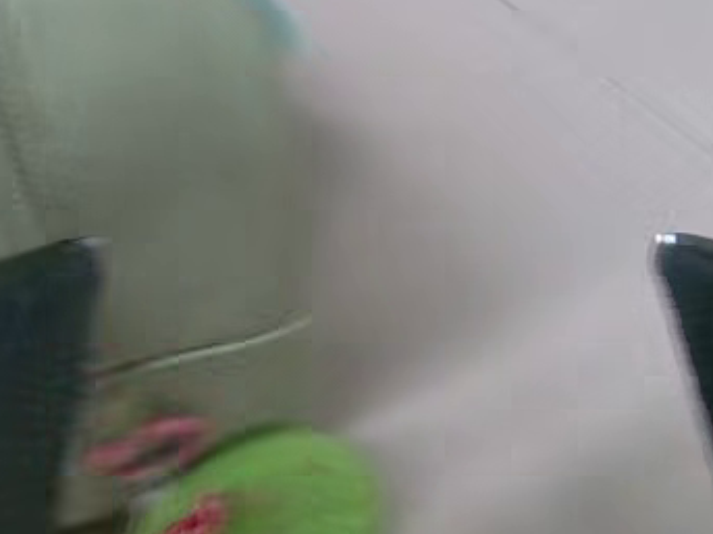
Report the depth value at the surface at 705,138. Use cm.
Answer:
approximately 27.9 centimeters
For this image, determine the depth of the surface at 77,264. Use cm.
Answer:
approximately 8.7 centimeters
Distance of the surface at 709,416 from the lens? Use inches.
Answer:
approximately 3.8 inches
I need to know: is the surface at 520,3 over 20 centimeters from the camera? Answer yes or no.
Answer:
yes
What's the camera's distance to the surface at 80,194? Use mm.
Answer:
approximately 108 millimeters
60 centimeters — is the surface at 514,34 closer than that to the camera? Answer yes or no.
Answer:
yes
